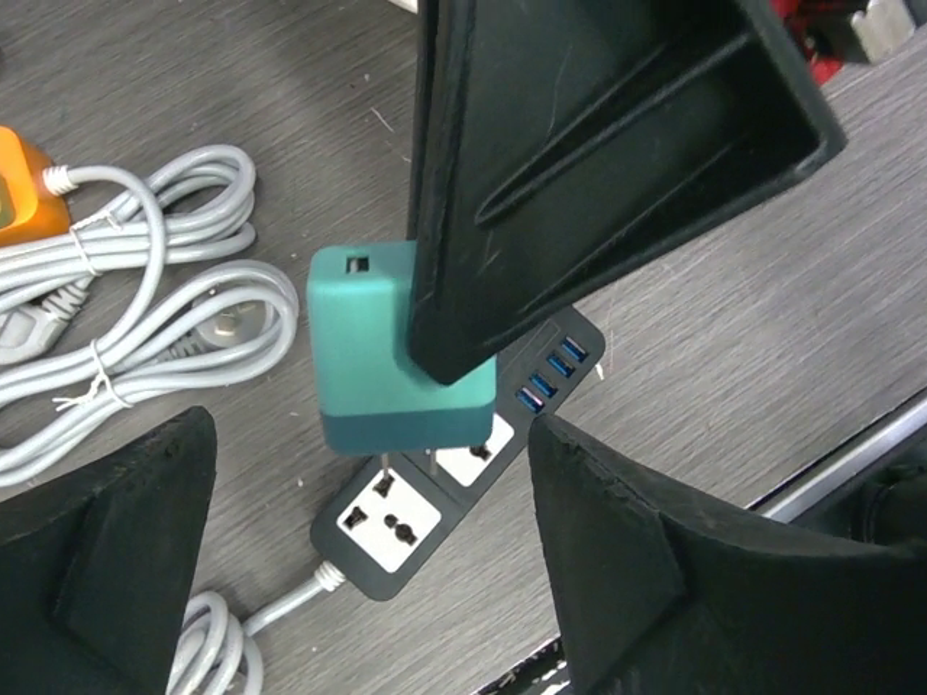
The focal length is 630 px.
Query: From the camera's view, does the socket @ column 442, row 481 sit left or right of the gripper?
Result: right
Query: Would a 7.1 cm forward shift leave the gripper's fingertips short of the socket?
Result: no
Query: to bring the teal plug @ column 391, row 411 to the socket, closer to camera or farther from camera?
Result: farther
